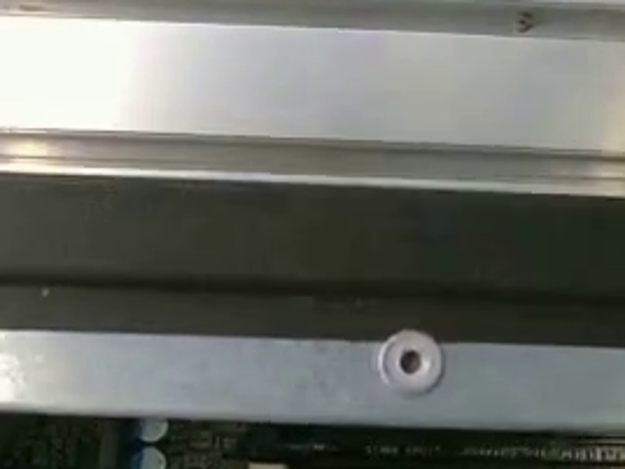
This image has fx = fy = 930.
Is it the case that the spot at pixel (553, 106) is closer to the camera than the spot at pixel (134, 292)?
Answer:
No.
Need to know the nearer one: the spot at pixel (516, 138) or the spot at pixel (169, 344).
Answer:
spot at pixel (169, 344)
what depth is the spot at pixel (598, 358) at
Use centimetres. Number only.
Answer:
7.4
